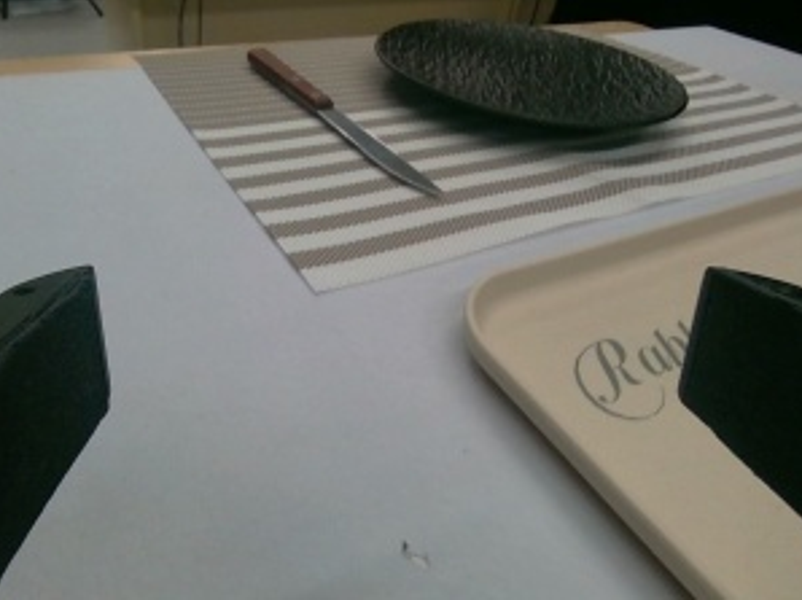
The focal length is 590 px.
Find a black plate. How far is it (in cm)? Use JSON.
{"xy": [550, 79], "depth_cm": 42.3}
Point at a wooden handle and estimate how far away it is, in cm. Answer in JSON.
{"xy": [265, 63], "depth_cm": 39.3}
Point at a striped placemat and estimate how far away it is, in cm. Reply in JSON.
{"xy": [531, 181], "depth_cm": 30.8}
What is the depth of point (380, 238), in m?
0.25
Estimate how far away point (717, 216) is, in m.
0.27
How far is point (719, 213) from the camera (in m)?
0.27
